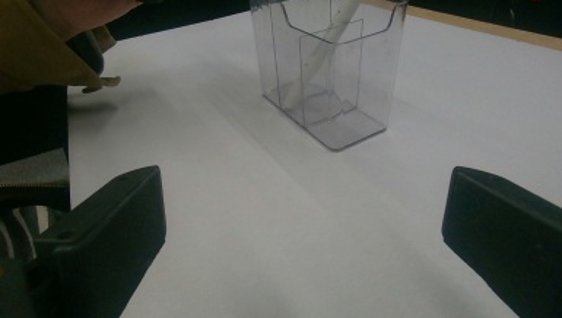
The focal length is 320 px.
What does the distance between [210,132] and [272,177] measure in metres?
0.087

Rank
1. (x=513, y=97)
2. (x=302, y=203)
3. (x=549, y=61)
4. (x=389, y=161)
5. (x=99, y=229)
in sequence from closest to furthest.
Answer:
(x=99, y=229) < (x=302, y=203) < (x=389, y=161) < (x=513, y=97) < (x=549, y=61)

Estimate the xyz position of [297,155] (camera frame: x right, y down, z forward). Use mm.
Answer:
(13, -3, 255)

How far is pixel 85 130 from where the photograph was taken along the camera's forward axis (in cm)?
30.3

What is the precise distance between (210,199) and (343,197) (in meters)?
0.092

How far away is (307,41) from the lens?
0.219m

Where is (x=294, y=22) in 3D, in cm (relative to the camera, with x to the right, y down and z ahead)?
(1.1, -11.8, 27.4)

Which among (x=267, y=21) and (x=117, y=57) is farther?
(x=117, y=57)

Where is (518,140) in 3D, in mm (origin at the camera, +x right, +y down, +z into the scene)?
(184, -14, 250)

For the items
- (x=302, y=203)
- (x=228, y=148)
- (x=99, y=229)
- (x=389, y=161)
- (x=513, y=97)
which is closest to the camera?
(x=99, y=229)

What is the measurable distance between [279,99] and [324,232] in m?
0.151

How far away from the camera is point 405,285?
0.165 m

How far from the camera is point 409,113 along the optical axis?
0.291 m

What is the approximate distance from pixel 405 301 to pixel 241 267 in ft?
0.285

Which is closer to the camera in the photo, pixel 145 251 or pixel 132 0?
pixel 145 251

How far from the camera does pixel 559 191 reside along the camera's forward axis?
208 mm

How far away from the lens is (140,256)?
7.7 centimetres

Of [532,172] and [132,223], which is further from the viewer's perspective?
[532,172]

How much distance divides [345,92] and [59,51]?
261 millimetres

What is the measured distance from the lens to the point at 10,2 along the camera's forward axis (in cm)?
25.2

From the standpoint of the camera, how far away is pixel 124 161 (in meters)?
0.261

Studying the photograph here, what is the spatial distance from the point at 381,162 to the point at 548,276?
17.9 centimetres

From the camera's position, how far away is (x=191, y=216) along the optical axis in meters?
0.210
